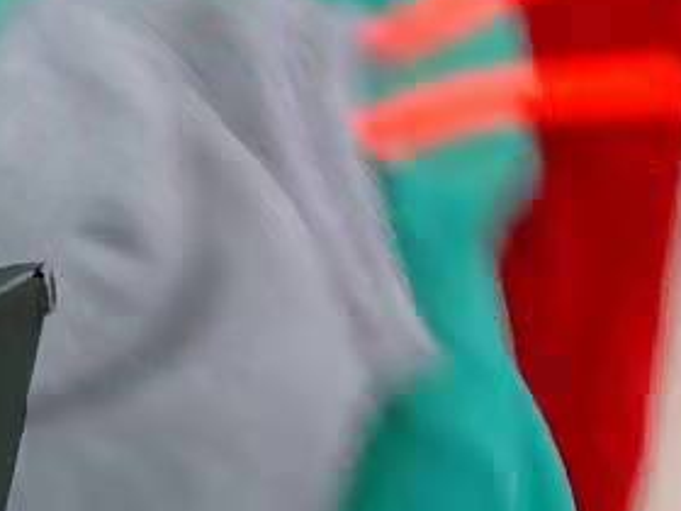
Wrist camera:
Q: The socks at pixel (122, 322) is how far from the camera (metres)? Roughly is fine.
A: 0.15
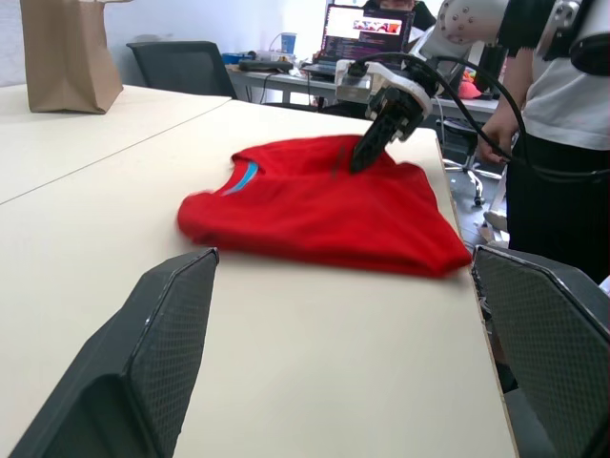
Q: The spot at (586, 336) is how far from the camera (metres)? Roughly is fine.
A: 0.06
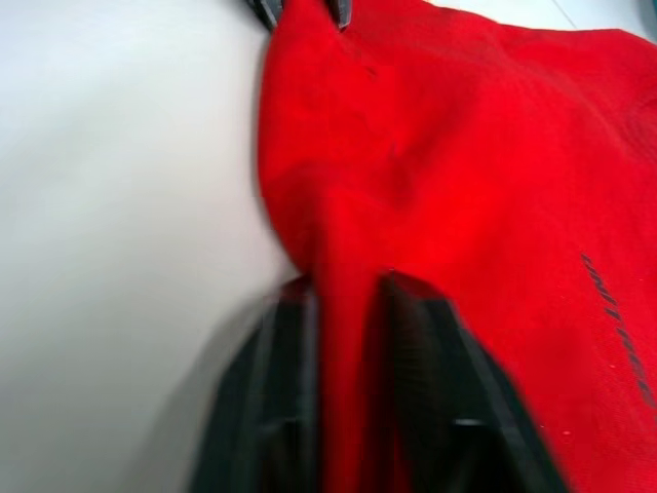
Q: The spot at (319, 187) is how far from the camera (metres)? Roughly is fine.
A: 0.10
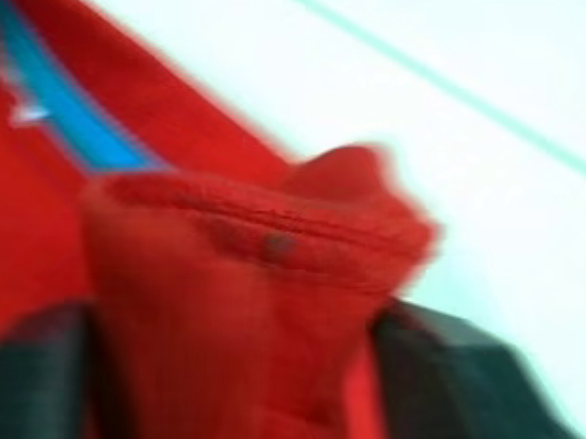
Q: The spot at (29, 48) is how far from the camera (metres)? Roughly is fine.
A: 0.15
